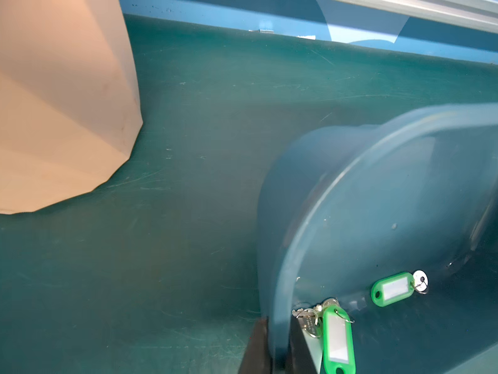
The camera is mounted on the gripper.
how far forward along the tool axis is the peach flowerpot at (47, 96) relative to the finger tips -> 0.045 m
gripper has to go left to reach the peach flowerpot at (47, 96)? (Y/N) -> Y
